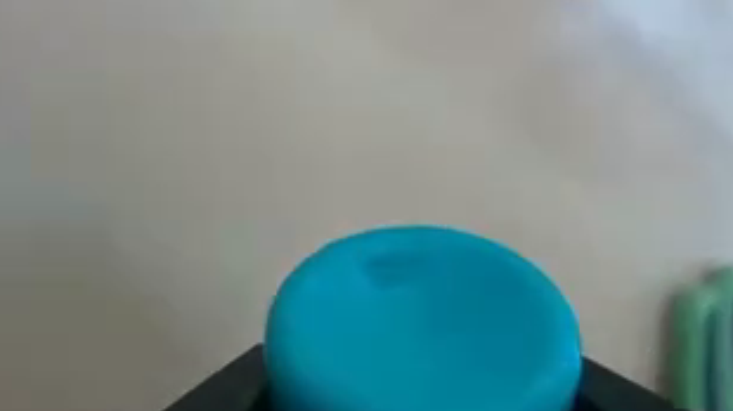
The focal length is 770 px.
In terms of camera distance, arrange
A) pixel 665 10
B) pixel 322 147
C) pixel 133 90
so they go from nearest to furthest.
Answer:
1. pixel 133 90
2. pixel 322 147
3. pixel 665 10

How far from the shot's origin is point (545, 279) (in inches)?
3.36

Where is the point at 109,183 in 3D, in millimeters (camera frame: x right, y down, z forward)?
(-34, -3, 102)

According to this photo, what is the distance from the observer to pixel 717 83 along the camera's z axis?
0.909 ft

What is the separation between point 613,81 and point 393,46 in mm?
95

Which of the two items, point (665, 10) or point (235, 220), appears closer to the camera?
point (235, 220)

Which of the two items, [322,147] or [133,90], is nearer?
[133,90]

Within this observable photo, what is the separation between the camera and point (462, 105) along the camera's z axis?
0.532ft

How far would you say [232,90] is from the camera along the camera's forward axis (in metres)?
0.117

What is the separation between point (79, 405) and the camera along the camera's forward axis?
0.325ft

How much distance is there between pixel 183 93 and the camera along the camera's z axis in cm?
11.0

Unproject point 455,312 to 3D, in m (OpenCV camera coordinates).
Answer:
(0.009, 0.011, 0.080)

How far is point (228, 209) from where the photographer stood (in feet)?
0.383

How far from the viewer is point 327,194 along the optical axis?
13.3cm

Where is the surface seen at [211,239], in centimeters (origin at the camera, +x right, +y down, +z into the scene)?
(-2.3, 0.5, 11.5)

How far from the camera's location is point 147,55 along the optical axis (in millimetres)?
106

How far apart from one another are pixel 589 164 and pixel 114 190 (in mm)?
140

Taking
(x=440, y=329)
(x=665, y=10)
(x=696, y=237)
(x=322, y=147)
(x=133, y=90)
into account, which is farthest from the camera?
(x=696, y=237)

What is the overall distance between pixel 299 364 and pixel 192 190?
4.5 centimetres

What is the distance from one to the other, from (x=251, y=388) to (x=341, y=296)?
1.7 centimetres

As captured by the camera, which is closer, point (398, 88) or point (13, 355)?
point (13, 355)

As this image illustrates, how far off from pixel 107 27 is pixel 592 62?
14.0cm

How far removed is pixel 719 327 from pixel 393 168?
171 mm
